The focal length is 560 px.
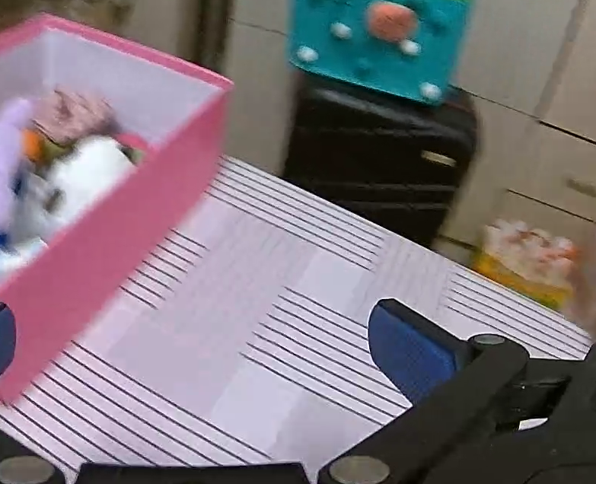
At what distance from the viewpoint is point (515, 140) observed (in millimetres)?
1161

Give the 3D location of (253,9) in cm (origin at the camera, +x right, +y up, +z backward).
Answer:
(-8.2, 48.4, -111.5)

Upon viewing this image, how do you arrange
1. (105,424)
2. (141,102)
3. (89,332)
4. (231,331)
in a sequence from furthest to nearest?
(141,102), (231,331), (89,332), (105,424)

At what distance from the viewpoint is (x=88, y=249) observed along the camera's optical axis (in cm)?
32.1

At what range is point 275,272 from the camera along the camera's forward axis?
452 millimetres

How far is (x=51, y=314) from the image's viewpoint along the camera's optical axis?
0.311m

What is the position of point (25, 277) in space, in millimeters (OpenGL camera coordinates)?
(-137, -20, -265)

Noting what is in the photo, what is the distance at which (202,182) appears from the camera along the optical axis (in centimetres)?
47.5

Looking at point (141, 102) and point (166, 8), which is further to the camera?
point (166, 8)

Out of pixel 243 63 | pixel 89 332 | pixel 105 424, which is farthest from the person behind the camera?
pixel 243 63

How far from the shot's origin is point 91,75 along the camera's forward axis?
481 mm

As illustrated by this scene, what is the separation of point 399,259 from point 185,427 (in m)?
0.245

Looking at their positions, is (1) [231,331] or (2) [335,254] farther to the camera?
(2) [335,254]

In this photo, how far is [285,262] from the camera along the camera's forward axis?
46.2cm

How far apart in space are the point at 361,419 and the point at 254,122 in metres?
1.017

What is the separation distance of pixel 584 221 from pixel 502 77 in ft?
1.374

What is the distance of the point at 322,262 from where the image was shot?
1.550ft

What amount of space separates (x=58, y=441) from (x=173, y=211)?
0.202m

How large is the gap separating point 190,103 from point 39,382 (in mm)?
257

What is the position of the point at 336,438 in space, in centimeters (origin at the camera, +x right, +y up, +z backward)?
(2.9, -12.9, -35.7)

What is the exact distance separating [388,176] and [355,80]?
18.6 cm

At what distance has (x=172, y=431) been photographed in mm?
333

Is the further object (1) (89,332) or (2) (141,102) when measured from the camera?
(2) (141,102)
